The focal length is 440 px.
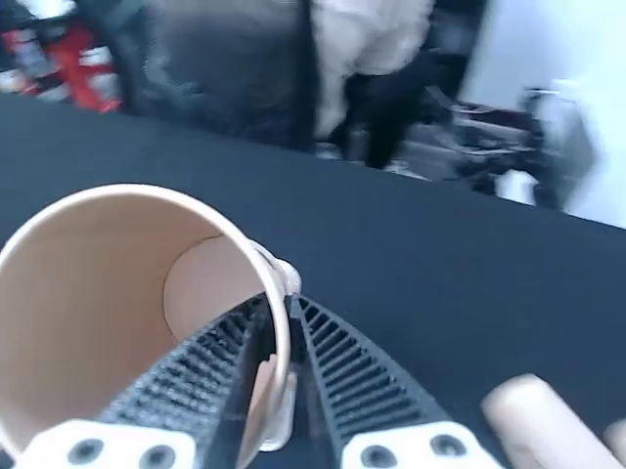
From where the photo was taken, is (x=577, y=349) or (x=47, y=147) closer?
(x=577, y=349)

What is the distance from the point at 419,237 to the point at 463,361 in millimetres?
135

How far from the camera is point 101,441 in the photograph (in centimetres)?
7.4

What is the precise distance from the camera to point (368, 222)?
0.483m

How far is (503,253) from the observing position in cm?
46.3

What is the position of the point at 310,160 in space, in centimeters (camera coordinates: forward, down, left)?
(54.3, -8.2, -0.3)

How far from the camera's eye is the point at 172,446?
75 millimetres

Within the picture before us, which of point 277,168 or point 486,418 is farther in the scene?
point 277,168

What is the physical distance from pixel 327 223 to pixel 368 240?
1.92 inches

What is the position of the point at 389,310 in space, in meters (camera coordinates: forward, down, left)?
(0.416, 0.077, -0.077)

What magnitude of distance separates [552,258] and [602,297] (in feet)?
0.186

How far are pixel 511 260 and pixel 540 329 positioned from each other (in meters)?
0.077

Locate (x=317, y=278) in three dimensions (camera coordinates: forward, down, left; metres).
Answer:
(0.435, 0.050, -0.009)

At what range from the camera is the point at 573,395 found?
1.227ft

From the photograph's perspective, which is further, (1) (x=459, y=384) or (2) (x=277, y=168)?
(2) (x=277, y=168)

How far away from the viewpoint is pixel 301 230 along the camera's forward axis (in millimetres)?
474

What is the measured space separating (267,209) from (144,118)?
231mm

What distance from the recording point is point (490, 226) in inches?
19.11

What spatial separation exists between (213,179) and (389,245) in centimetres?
21.9

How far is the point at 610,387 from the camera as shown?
378 millimetres

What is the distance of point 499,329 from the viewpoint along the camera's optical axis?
1.344 feet
